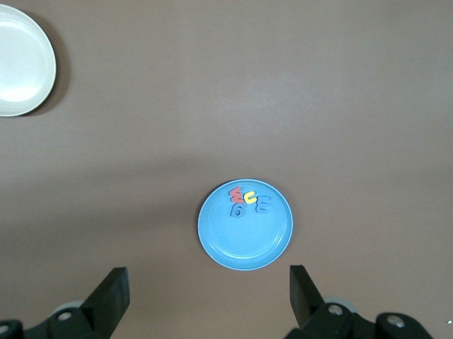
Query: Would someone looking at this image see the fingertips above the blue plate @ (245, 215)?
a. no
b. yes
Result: a
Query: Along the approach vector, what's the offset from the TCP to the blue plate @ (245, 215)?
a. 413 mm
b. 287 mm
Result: a
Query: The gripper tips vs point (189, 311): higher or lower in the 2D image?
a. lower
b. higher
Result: b
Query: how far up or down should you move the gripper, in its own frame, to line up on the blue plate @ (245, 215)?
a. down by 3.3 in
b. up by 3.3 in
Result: a
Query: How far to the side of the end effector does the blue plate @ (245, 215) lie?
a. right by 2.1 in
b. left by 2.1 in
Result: a
